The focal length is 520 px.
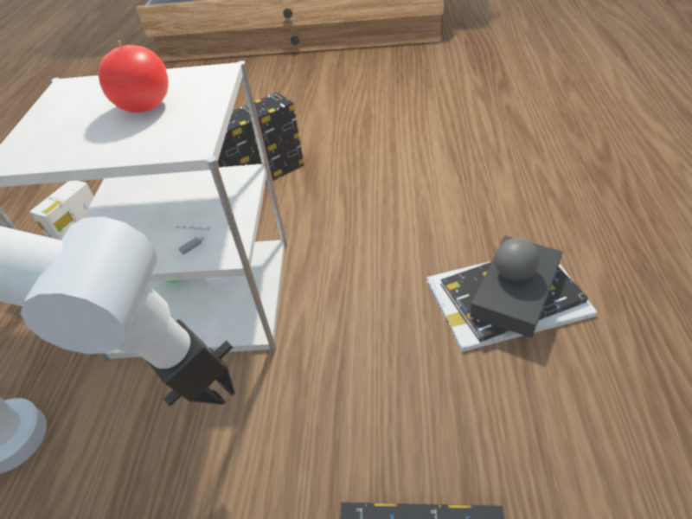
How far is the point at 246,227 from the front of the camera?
2.488 feet

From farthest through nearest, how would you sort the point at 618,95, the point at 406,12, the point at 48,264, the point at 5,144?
1. the point at 406,12
2. the point at 618,95
3. the point at 5,144
4. the point at 48,264

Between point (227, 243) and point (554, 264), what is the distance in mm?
515

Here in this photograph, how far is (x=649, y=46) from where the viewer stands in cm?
144.8

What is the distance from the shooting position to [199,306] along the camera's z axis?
89.3 centimetres

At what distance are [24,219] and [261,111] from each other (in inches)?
23.03

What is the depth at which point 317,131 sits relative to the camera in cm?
128.6

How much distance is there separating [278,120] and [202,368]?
671 millimetres

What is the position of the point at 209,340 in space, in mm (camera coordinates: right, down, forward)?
(-222, 132, 839)

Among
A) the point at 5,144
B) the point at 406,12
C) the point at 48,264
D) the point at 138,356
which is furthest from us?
the point at 406,12

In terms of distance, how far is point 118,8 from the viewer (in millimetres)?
2082

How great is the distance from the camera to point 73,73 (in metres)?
1.673

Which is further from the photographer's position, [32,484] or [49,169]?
[32,484]

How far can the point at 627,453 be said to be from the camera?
26.30 inches

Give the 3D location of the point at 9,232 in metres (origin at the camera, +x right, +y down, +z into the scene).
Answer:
(-0.276, -0.022, 0.422)

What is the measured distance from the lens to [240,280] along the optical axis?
928 mm

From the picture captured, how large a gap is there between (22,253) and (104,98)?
1.228ft

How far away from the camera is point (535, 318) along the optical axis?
75.9 centimetres

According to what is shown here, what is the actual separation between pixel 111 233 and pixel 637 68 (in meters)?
1.430

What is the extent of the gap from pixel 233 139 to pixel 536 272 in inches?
24.75

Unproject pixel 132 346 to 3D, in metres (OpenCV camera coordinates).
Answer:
(-0.192, 0.078, 0.465)

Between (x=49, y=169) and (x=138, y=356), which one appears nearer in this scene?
(x=49, y=169)
